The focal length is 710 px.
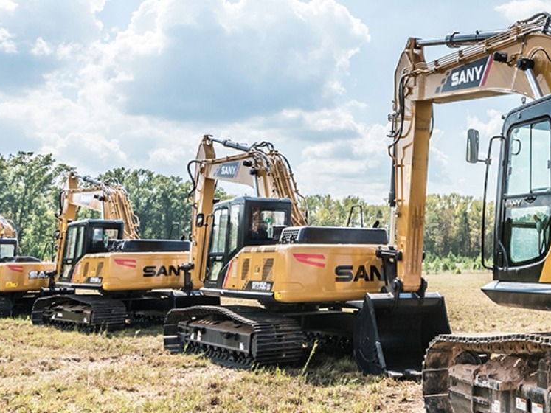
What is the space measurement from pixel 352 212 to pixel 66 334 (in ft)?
22.0

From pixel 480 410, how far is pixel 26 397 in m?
4.91

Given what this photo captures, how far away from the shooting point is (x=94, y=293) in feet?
64.8

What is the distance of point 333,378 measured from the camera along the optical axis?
8.73 m

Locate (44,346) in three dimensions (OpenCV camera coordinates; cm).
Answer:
(-383, 238, 1282)

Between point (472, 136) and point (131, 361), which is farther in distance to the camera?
point (131, 361)

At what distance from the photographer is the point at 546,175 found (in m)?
4.96

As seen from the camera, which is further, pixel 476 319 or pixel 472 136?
pixel 476 319

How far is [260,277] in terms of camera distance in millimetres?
10077

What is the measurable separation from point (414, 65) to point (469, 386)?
5.40 m

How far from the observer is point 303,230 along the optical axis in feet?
34.7

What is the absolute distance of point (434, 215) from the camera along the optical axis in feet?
244

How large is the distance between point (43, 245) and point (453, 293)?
162 ft

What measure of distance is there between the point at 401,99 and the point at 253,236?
3.64 metres

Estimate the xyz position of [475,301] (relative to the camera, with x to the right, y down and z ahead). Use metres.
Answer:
(5.78, 2.74, 19.75)

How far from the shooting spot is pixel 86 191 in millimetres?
21537

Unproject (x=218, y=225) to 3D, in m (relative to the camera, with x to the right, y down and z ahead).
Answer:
(-0.92, 0.32, 12.48)

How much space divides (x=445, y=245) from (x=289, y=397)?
6802cm

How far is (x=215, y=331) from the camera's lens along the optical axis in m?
10.8

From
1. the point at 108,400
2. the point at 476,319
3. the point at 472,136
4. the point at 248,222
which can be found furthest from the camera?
the point at 476,319

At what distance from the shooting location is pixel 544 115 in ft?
16.6

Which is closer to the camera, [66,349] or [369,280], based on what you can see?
[369,280]

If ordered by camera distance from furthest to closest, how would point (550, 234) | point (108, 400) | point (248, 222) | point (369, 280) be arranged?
point (248, 222)
point (369, 280)
point (108, 400)
point (550, 234)
